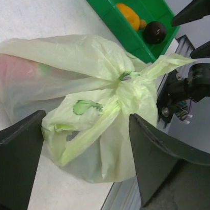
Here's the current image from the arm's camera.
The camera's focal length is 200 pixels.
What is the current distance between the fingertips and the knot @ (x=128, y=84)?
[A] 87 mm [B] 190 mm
[A]
